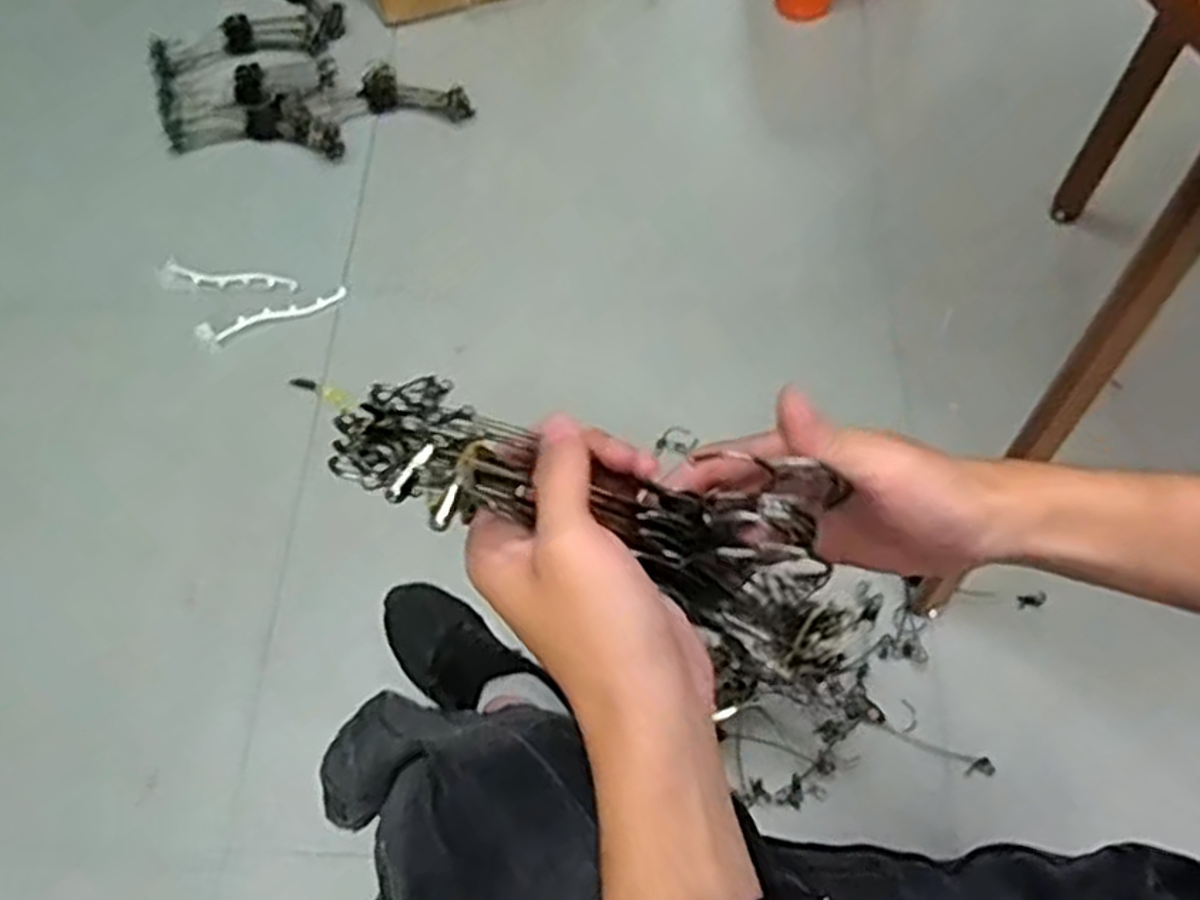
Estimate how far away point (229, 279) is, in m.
1.387
